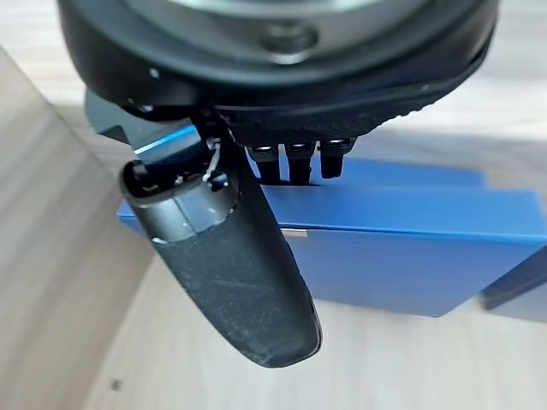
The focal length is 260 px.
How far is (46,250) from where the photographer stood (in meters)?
0.264

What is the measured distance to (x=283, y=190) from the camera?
16.6 cm

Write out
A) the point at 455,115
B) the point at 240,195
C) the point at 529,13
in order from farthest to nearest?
1. the point at 455,115
2. the point at 529,13
3. the point at 240,195

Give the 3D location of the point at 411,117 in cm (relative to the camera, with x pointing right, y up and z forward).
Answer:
(9.8, 6.2, 18.8)

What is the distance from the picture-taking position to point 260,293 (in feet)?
0.238

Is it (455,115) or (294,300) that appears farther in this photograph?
(455,115)

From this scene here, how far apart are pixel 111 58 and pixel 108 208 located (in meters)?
0.340

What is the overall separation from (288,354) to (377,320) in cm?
31.7

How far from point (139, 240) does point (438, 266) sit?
0.392 meters

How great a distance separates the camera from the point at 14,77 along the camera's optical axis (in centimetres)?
22.4

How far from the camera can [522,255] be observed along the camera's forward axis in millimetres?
140

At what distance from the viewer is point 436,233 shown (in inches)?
5.67

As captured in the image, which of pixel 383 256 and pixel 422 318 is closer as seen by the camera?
pixel 383 256

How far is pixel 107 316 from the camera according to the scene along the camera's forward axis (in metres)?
0.358

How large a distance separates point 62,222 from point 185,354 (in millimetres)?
231

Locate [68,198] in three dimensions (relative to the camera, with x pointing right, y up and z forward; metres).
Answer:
(-0.224, 0.007, 0.281)

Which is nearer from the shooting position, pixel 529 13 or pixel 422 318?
pixel 529 13

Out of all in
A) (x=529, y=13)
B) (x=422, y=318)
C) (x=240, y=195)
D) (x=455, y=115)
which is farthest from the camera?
(x=422, y=318)

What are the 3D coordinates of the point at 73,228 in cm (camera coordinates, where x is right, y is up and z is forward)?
(-22.5, -2.6, 28.9)

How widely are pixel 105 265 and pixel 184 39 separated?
1.237 ft

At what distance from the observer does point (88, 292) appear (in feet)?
1.055

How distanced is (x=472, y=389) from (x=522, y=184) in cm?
24.8

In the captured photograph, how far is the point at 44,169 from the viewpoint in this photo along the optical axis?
0.256 m
